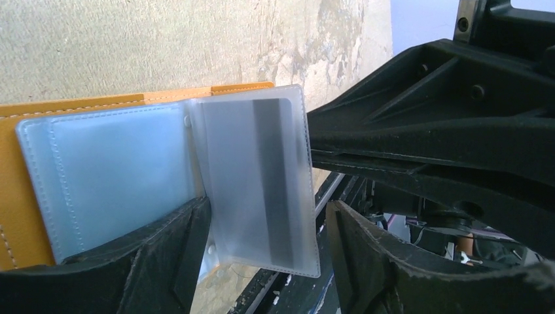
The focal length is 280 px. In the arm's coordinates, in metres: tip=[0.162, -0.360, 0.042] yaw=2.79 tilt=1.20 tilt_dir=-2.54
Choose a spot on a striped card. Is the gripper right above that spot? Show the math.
Striped card: pixel (268, 150)
Going straight down, the gripper lands at: (267, 204)
Error right in the image ≈ -0.012 m
Error up in the image ≈ 0.027 m
Image right, in the arm's axes = (cos(yaw), sin(yaw)) = (cos(2.79), sin(2.79)) = (-0.939, 0.344)
Image up, in the arm's axes = (-sin(yaw), cos(yaw)) = (-0.344, -0.939)
Move = error right × image right + error up × image up = -0.012 × (-0.939, 0.344) + 0.027 × (-0.344, -0.939) = (0.002, -0.029) m
New position = tip + move = (0.162, -0.360) + (0.002, -0.029) = (0.164, -0.389) m
Length of the move = √(0.002² + (-0.029)²) = 0.029 m
Lined up (within 0.02 m)? 0.029 ≥ 0.02, so no
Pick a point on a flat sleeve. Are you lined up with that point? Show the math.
Flat sleeve: pixel (112, 177)
Going straight down, the gripper lands at: (267, 204)
Error right in the image ≈ -0.068 m
Error up in the image ≈ 0.016 m
Image right, in the arm's axes = (cos(yaw), sin(yaw)) = (cos(2.79), sin(2.79)) = (-0.939, 0.344)
Image up, in the arm's axes = (-sin(yaw), cos(yaw)) = (-0.344, -0.939)
Move = error right × image right + error up × image up = -0.068 × (-0.939, 0.344) + 0.016 × (-0.344, -0.939) = (0.058, -0.038) m
New position = tip + move = (0.162, -0.360) + (0.058, -0.038) = (0.220, -0.398) m
Length of the move = √(0.058² + (-0.038)²) = 0.069 m
Lined up (within 0.02 m)? 0.069 ≥ 0.02, so no
